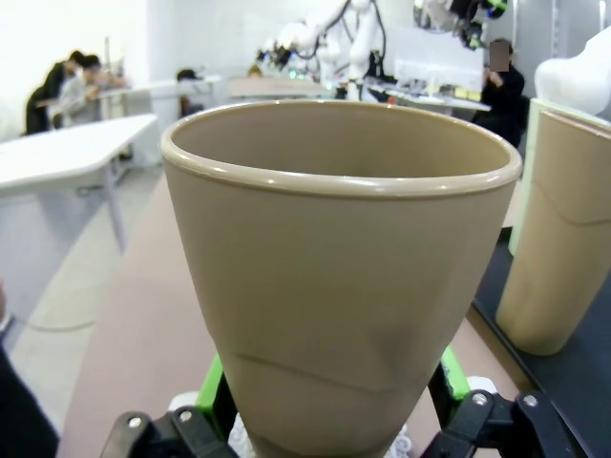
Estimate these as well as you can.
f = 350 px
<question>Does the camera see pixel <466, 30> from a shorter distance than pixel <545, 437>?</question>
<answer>Nope</answer>
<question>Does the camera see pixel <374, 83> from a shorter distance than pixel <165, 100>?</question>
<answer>Yep</answer>
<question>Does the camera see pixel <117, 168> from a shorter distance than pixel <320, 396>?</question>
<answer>Nope</answer>
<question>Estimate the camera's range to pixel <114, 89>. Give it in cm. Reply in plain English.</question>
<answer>Estimated at 252 cm.</answer>
